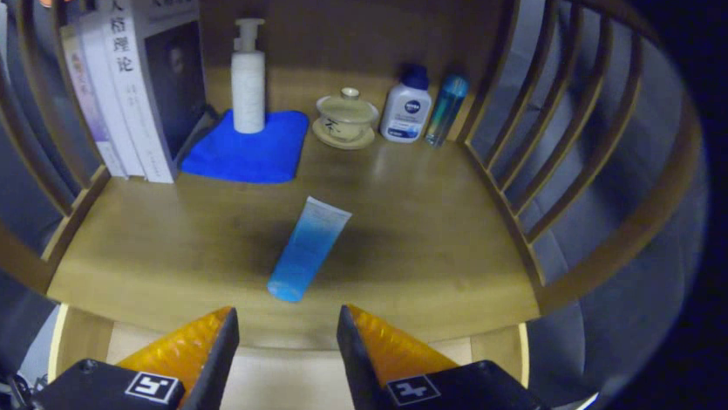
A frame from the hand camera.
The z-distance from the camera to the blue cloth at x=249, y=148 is 0.307 m.
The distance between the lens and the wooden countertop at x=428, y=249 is 0.280 m.
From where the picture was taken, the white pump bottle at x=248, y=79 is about 0.283 m away.
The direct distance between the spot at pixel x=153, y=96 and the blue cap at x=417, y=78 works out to 0.317 m.
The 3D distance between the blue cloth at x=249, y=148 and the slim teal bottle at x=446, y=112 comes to 0.289 m.
